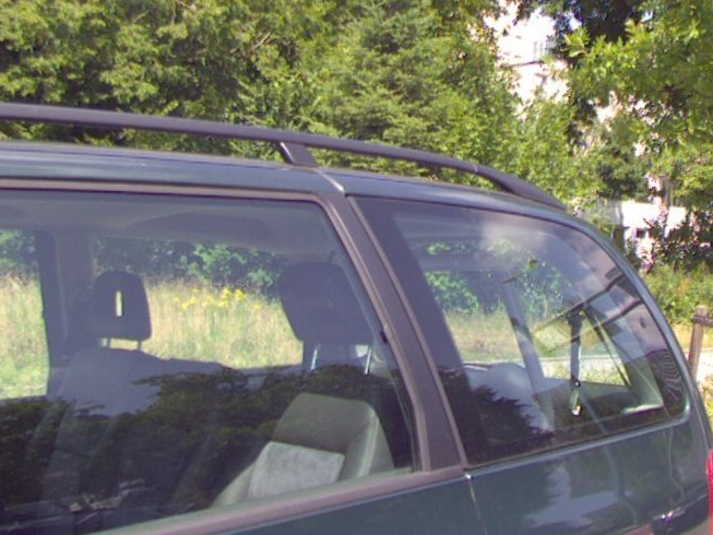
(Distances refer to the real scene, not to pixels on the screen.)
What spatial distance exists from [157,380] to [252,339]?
4.18 feet

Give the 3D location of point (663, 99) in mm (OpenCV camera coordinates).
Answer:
(2504, -1316, 8867)

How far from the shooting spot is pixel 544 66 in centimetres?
916

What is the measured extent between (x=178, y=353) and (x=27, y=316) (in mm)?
1117

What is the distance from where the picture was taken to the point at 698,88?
28.7 feet

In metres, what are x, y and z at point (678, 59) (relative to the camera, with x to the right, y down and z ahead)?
(2.57, -1.60, 8.66)

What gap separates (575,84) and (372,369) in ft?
19.6

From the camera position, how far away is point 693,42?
8.48 meters

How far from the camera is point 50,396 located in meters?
3.12

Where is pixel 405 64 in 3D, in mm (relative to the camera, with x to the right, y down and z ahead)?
(913, -3701, 20609)

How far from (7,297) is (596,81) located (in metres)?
7.88

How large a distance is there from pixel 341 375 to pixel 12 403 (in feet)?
3.81

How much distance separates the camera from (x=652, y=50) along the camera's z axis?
868 centimetres

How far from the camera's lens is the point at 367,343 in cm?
378

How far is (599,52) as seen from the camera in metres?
8.60

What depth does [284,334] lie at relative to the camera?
219cm

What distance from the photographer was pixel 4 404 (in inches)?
122
